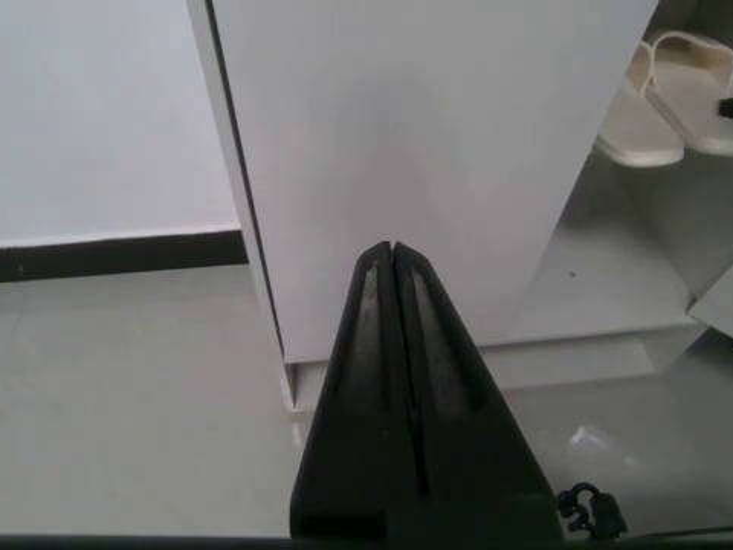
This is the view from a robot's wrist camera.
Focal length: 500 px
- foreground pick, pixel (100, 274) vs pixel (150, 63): pixel (150, 63)
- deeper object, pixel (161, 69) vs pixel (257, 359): pixel (257, 359)
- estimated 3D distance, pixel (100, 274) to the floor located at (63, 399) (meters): 0.167
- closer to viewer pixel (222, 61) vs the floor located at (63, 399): pixel (222, 61)
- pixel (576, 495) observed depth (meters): 0.546
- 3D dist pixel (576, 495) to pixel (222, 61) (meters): 0.548
